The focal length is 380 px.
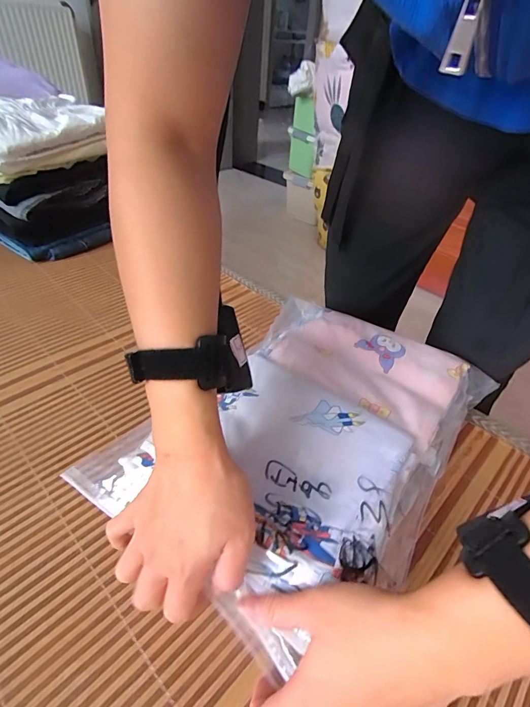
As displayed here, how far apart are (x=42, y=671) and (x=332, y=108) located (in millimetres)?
1673

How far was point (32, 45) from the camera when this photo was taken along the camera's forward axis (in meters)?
1.420

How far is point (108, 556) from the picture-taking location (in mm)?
314

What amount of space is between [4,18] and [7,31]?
0.038 metres

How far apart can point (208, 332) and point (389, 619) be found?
193mm

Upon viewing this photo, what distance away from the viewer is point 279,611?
0.805 feet

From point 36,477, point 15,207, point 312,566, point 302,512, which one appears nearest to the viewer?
point 312,566

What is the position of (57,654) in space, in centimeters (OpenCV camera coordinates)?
(-14.4, 21.0, 26.6)

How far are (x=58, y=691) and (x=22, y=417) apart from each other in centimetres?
25.2

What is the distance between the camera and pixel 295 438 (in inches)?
12.88

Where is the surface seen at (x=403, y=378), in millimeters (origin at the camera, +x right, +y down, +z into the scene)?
(146, 26, 403)

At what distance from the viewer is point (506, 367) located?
433 mm

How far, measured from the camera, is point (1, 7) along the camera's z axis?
4.378 ft

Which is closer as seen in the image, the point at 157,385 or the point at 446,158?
the point at 157,385

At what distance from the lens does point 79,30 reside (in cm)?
160.3

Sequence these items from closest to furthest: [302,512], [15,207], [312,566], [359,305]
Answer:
[312,566] < [302,512] < [359,305] < [15,207]

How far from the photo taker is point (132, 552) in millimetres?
267

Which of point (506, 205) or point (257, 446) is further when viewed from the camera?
point (506, 205)

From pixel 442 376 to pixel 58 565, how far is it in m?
0.392

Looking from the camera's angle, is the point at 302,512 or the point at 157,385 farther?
the point at 302,512

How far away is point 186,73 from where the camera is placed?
0.704 ft

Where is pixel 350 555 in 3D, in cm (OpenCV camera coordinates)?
(6.0, 14.2, 26.8)

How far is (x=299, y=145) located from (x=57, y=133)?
1413 millimetres
